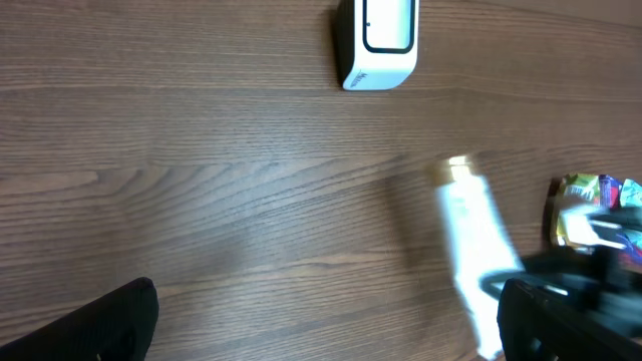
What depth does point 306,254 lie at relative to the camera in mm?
388

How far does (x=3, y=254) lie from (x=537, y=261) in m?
0.50

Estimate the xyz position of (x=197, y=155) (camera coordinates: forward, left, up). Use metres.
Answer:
(0.358, 0.139, 0.028)

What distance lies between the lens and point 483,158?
0.51 metres

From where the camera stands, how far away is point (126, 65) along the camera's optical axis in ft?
1.12

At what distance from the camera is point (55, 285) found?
0.30 m

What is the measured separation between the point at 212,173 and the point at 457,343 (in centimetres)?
39.9

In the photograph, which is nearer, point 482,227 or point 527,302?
point 527,302

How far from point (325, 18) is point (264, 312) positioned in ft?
1.24

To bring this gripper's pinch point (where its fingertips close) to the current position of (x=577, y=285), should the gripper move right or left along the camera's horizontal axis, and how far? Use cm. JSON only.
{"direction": "right", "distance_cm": 22.7}

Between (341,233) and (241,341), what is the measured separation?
166 mm

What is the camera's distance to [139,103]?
34.3 cm

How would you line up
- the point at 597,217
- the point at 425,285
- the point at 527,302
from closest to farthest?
the point at 527,302 < the point at 597,217 < the point at 425,285

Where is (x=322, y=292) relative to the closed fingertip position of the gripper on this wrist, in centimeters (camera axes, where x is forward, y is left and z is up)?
(29.4, 0.0, -9.9)

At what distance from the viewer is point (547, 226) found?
54.3 centimetres

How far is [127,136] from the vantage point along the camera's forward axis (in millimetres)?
335

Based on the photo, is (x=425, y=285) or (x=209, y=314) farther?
(x=425, y=285)

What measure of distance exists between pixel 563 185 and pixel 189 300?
58.6 centimetres

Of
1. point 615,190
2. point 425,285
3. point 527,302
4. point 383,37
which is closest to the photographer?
point 527,302

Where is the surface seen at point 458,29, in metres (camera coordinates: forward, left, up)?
(0.522, -0.219, 0.245)

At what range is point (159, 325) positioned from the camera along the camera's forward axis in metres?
0.33

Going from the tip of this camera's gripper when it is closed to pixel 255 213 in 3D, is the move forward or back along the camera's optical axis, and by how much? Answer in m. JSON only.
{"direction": "forward", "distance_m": 0.277}

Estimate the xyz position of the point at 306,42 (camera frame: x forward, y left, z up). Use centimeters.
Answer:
(42.2, 2.2, 18.0)

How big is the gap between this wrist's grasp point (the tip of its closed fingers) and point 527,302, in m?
0.05

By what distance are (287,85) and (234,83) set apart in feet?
0.21

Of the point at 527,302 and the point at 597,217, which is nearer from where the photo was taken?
the point at 527,302

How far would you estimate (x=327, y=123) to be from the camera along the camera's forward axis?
16.48 inches
